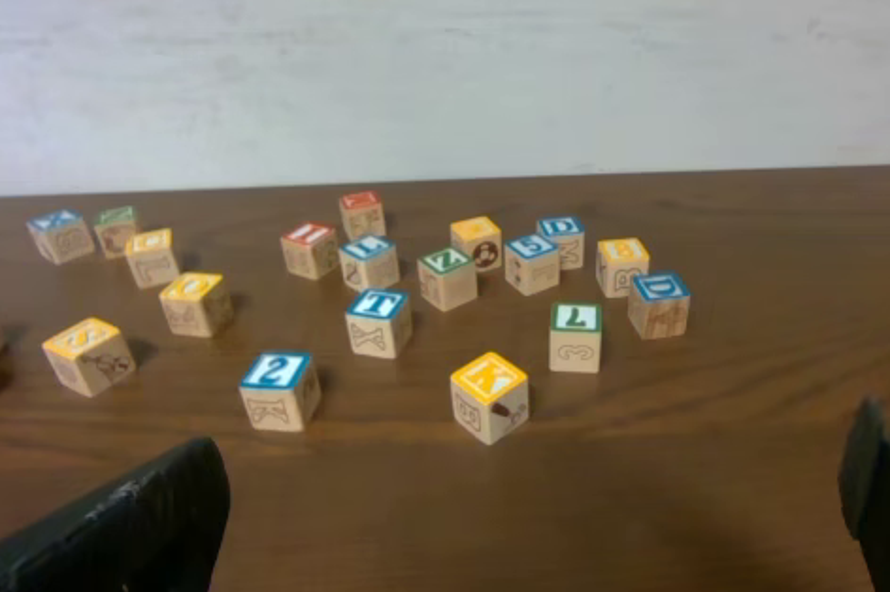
If this photo were rotated 180 degrees, would the plain-sided cube at pixel (491, 408) end up to the left or right of the plain yellow-faced cube at pixel (89, 355)?
left
To correct an aim that landed on the plain yellow-faced cube at pixel (89, 355) when the plain-sided cube at pixel (491, 408) was the target, which way in the image should it move, left or right?
right
